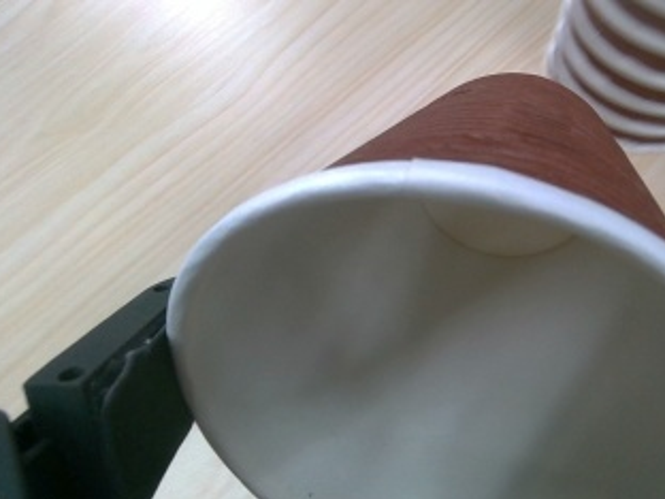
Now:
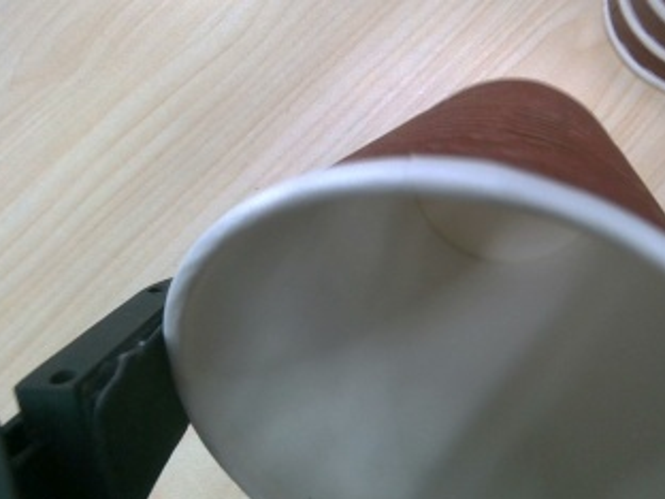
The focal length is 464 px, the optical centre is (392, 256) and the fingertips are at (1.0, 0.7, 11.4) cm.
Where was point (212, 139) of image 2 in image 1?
[208, 182]
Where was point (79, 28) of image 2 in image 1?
[102, 93]
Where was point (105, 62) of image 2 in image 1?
[120, 120]
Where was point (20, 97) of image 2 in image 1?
[44, 147]
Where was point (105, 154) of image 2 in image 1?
[112, 194]
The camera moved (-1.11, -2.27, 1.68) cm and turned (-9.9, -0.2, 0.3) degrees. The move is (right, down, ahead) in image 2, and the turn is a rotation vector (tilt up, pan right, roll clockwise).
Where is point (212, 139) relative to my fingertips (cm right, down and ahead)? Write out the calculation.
Same point in image 1: (208, 182)
Lens distortion: small
Corrected for the turn = (208, 182) rotated by (9.9, 0.2, -0.3) degrees = (201, 98)
Parallax in y = 98 - 139 = -41 px
Pixels from centre = 98 - 256 = -158 px
Depth = (focal length × move down - pixels from centre × move ahead) / parallax = (464 × (-2.27) - (-158) × 1.68) / (-41) = (-1053.28 - (-265.44)) / (-41) = -787.84 / (-41) = 19.2 cm
Right of the camera = (x - centre x) × depth / focal length = (212 - 392) × 19.2 / 464 = -7.4 cm
Down from the camera = (y - centre y) × depth / focal length = (139 - 256) × 19.2 / 464 = -4.8 cm
Offset = (right, down, depth) - fingertips = (-7.4, -4.8, 19.2) - (1.0, 0.7, 11.4) = (-8.4, -5.5, 7.8) cm
Would closing now pinch that exact spot? no
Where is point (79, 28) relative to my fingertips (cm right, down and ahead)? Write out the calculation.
Same point in image 1: (102, 93)
Lens distortion: small
Corrected for the turn = (102, 93) rotated by (9.9, 0.2, -0.3) degrees = (80, -2)
Parallax in y = -2 - 28 = -30 px
Pixels from centre = -2 - 256 = -258 px
Depth = (focal length × move down - pixels from centre × move ahead) / parallax = (464 × (-2.27) - (-258) × 1.68) / (-30) = (-1053.28 - (-433.44)) / (-30) = -619.84 / (-30) = 20.7 cm
Right of the camera = (x - centre x) × depth / focal length = (79 - 392) × 20.7 / 464 = -14.0 cm
Down from the camera = (y - centre y) × depth / focal length = (28 - 256) × 20.7 / 464 = -10.2 cm
Offset = (right, down, depth) - fingertips = (-14.0, -10.2, 20.7) - (1.0, 0.7, 11.4) = (-15.0, -10.9, 9.3) cm
Would closing now pinch that exact spot? no
